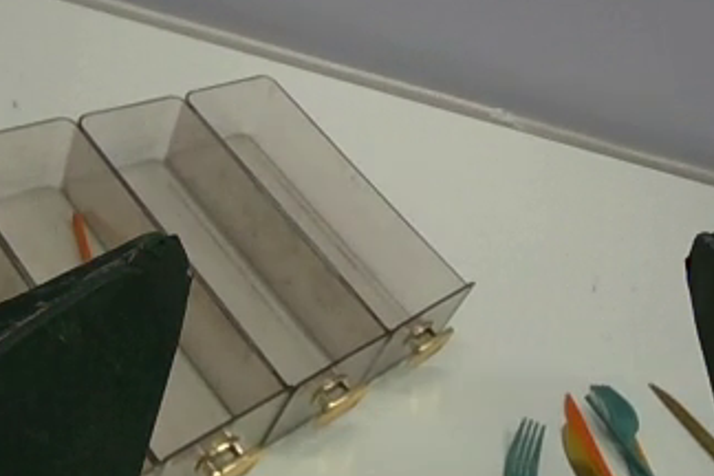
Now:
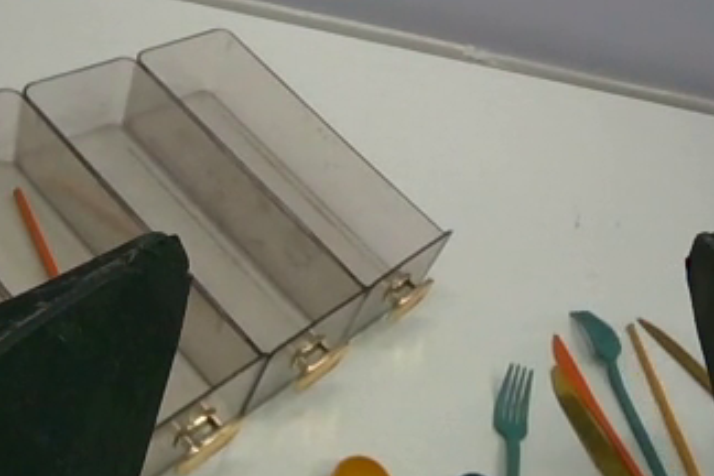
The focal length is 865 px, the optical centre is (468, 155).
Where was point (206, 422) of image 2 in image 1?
[228, 449]
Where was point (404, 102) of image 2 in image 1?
[433, 158]
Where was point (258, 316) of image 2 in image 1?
[284, 351]
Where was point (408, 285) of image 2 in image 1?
[429, 332]
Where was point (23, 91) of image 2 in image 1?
[78, 121]
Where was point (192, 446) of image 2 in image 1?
[214, 471]
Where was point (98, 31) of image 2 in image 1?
[147, 71]
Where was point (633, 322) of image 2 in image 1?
[645, 387]
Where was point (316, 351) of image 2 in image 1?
[337, 389]
